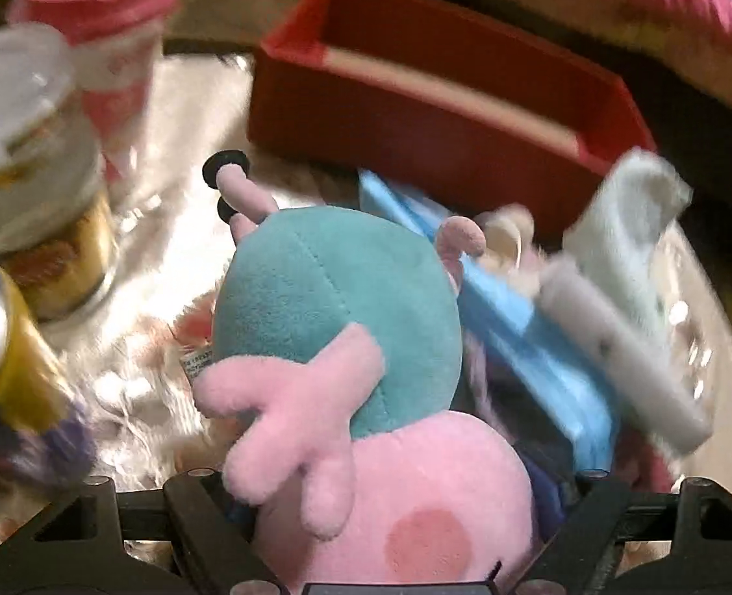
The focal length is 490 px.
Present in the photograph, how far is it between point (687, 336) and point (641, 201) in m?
0.149

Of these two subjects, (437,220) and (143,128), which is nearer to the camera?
(143,128)

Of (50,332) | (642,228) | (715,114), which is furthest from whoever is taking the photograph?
(715,114)

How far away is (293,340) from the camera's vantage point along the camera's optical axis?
0.123 metres

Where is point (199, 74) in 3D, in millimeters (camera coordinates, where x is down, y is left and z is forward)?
(-173, 129, 331)

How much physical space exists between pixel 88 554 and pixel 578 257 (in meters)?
0.260

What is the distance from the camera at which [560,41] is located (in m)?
0.513

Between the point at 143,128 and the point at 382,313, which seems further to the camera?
the point at 143,128

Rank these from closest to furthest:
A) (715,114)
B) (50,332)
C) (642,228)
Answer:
(50,332)
(642,228)
(715,114)

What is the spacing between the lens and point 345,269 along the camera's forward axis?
0.127 metres

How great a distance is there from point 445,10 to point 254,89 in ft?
0.690

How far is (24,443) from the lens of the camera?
0.384ft

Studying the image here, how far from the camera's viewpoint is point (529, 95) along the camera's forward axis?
41.5 cm

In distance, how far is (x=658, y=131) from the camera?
599 millimetres

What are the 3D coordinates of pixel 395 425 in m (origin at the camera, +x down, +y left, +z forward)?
(0.032, -0.007, 0.117)

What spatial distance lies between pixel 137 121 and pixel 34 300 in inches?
4.07

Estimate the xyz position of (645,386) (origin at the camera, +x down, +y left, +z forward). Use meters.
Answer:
(0.035, -0.114, 0.172)

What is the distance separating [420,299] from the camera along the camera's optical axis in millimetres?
128

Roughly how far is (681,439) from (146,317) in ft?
0.844

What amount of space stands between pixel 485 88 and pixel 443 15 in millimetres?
81

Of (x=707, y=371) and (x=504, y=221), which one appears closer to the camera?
(x=504, y=221)

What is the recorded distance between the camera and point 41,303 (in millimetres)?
181

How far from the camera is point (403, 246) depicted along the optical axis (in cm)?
13.5
